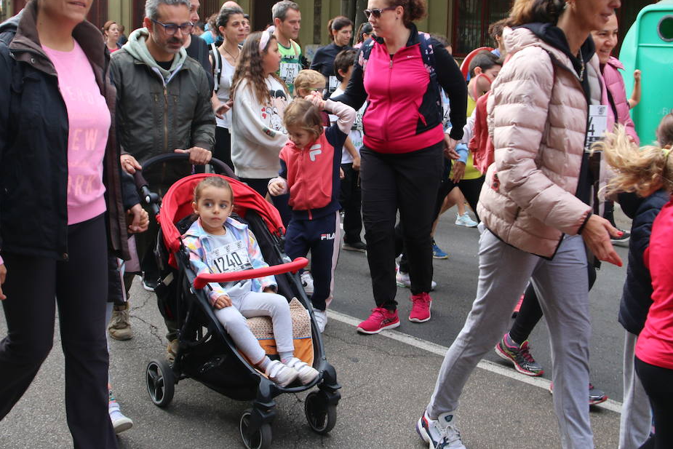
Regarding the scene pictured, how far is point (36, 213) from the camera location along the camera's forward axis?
293 cm

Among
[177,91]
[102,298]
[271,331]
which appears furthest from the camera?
[177,91]

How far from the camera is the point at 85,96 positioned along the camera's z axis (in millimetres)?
3074

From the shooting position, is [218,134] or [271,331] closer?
[271,331]

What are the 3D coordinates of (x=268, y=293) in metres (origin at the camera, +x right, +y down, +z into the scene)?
(-0.32, 0.32, 3.99)

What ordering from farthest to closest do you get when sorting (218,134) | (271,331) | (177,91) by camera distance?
1. (218,134)
2. (177,91)
3. (271,331)

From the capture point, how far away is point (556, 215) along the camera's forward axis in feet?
9.87

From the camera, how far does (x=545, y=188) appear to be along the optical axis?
9.98ft

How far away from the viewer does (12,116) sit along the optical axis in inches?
114

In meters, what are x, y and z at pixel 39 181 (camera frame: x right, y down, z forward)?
(-1.03, -0.15, 2.92)

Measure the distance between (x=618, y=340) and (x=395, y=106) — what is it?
6.58ft

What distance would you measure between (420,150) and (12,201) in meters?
2.86

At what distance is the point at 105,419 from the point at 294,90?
423cm

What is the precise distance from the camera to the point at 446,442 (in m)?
3.71

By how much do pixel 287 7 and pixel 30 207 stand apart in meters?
4.74

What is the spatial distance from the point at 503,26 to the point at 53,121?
2.05 meters

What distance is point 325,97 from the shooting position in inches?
315

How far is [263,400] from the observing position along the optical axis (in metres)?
3.66

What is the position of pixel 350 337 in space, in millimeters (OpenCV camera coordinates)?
(85, 701, 5351)

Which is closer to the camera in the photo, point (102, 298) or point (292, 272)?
point (102, 298)

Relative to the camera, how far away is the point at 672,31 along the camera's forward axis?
11.1m

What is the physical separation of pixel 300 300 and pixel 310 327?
6.1 inches
